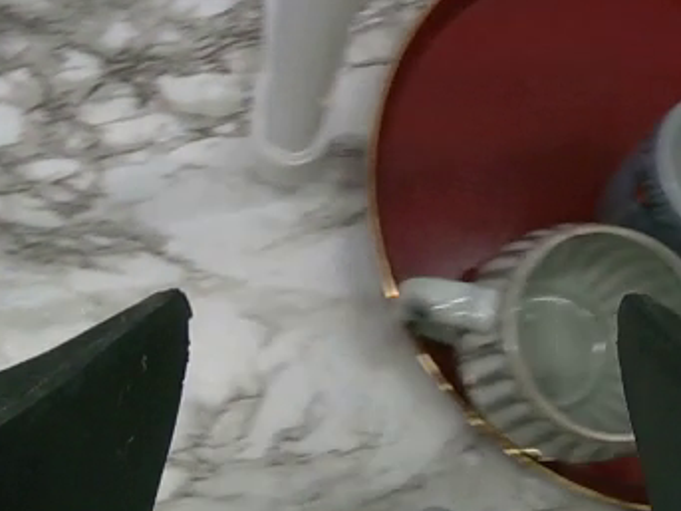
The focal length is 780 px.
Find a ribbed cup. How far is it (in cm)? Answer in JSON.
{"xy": [570, 342], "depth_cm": 37.5}
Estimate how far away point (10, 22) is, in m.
0.361
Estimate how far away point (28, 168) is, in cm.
34.6
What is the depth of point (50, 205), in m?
0.344
